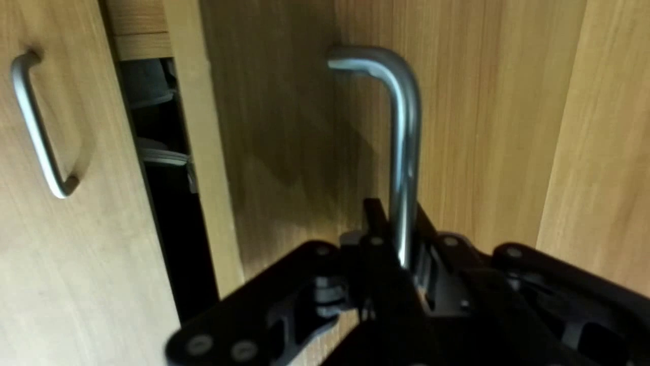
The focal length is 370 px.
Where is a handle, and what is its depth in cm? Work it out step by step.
Location: (62, 188)
Endpoints: (20, 55), (65, 197)
Apparent size = √((65 − 20)² + (197 − 55)²) = 149 px
True size ≈ 10.5 cm
Distance = focal length × true size / apparent size = 370 × 10.5 / 149 = 26.1 cm
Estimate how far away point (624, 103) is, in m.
0.45
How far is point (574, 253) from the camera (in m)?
0.52
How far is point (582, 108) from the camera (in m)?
0.43
